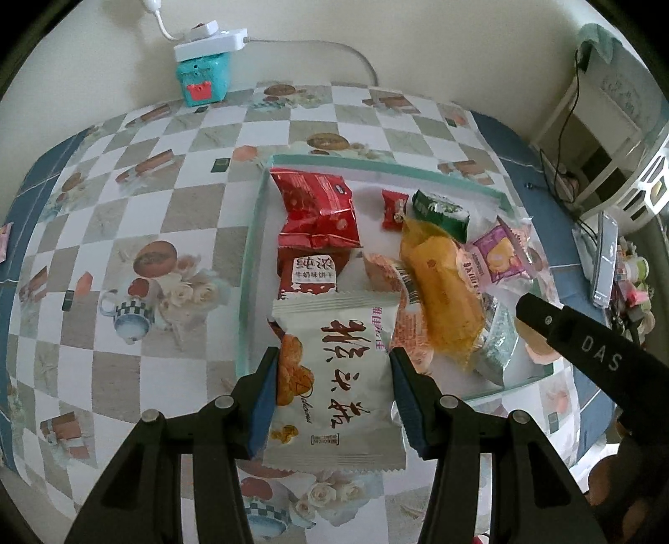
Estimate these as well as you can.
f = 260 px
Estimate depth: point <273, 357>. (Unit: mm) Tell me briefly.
Point <273, 357> has a depth from the camera of 107 millimetres.
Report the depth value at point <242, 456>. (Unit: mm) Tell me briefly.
The camera sees point <242, 456> at a depth of 63 millimetres.
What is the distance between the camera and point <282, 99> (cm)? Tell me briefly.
The camera sees point <282, 99> at a depth of 32.4 centimetres.
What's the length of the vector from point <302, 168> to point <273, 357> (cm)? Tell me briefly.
As the crow flies, point <302, 168> to point <273, 357> is 20.8 centimetres.
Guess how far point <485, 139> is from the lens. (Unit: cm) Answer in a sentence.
From where the picture was taken, point <485, 139> is about 36.7 centimetres away.
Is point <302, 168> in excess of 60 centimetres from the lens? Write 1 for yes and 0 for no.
0
